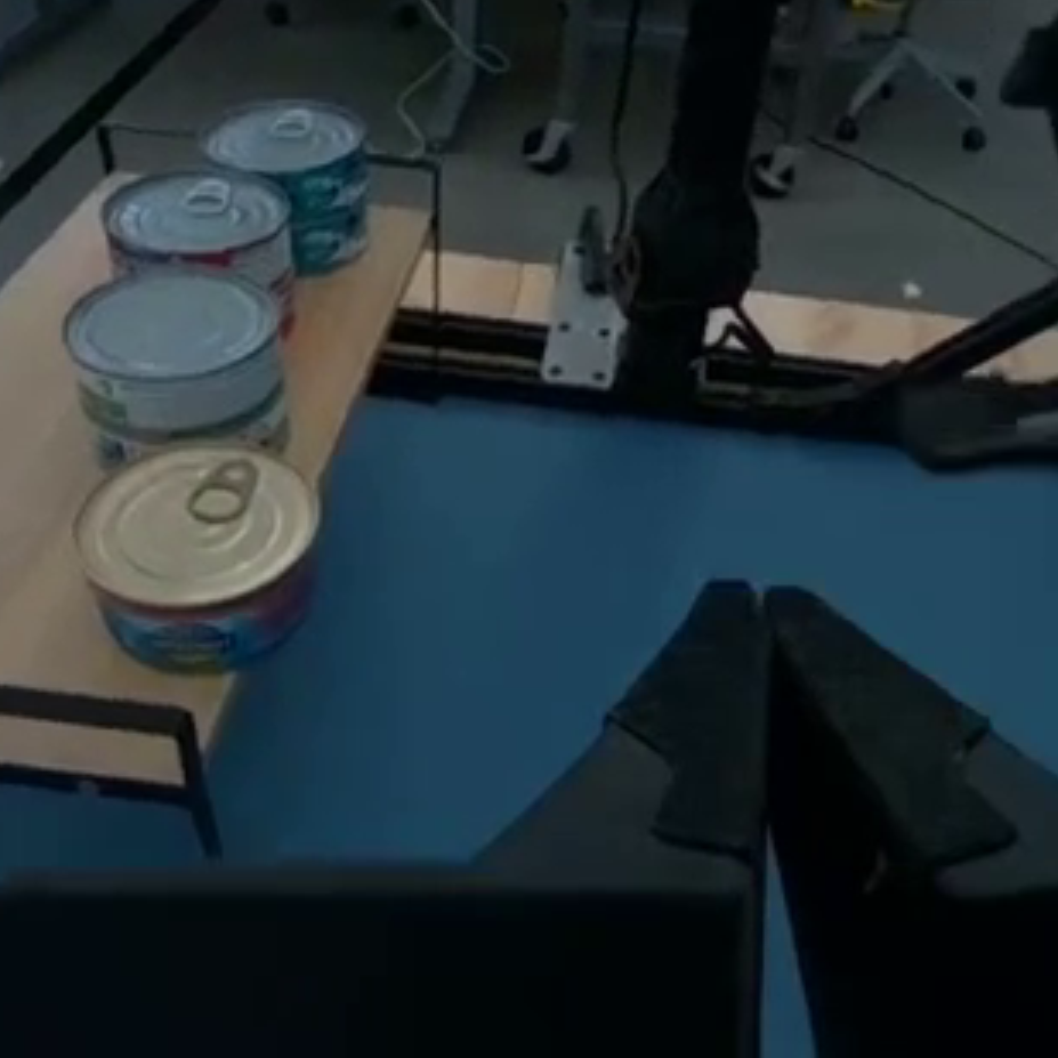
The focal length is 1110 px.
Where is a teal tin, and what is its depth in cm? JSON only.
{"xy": [285, 138], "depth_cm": 59.9}
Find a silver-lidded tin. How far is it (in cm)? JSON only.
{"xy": [200, 217], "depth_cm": 53.1}
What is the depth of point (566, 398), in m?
0.787
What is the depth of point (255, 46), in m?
3.132
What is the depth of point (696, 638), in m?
0.093
